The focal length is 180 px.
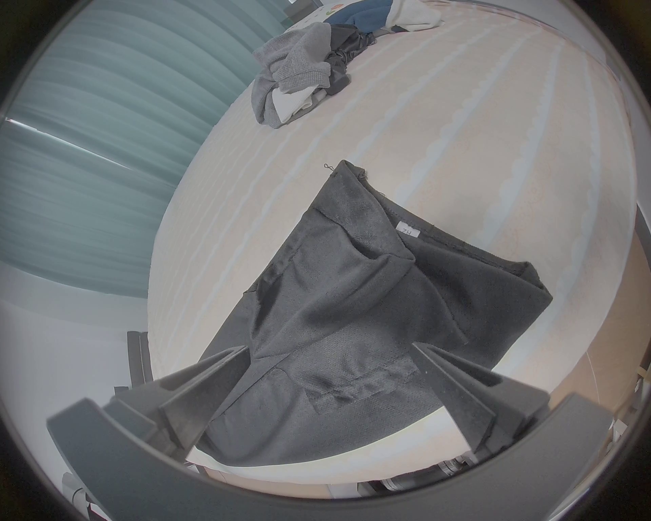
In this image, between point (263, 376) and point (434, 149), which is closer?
point (434, 149)

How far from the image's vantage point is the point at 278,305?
0.181 meters

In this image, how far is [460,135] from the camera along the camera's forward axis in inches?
4.80

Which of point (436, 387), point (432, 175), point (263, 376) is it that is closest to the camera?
point (436, 387)

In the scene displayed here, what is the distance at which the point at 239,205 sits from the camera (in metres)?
0.295

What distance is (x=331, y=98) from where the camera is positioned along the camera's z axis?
236 mm

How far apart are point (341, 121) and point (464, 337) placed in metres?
0.281

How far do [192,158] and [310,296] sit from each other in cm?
163.0

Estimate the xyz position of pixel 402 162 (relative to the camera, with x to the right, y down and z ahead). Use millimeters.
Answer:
(77, -97, 152)

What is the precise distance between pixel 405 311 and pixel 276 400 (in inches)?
6.44

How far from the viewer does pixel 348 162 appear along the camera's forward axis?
165mm

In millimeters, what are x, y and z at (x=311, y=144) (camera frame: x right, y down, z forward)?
(-19, -168, 227)

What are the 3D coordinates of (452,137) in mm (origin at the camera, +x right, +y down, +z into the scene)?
(125, -121, 126)

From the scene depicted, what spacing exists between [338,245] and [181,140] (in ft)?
5.265

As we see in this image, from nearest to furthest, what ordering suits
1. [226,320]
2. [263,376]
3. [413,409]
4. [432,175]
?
[413,409]
[432,175]
[263,376]
[226,320]

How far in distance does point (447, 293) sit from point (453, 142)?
143 mm

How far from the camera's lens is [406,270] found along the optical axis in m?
0.123

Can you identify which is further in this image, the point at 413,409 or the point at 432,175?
the point at 432,175

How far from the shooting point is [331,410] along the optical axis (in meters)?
0.117

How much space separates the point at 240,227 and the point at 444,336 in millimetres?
304

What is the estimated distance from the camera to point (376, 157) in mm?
168

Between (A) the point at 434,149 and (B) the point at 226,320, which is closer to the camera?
(A) the point at 434,149

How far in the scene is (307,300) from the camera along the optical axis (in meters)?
0.164
